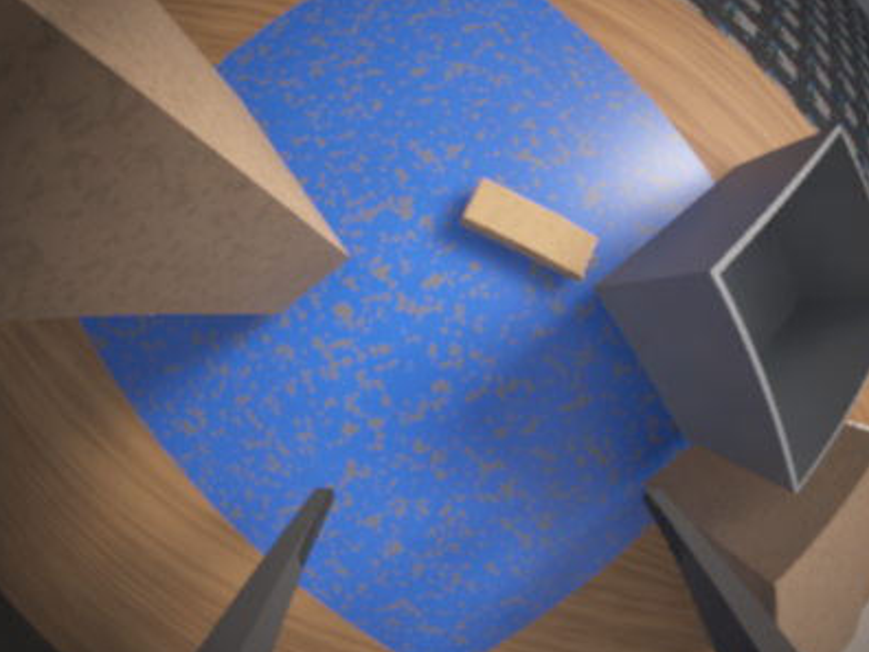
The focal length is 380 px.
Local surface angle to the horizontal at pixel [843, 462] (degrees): 90
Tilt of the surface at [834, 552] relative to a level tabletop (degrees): 0
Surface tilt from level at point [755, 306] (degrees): 0
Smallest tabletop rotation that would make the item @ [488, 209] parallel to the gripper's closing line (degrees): 23
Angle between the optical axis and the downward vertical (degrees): 2
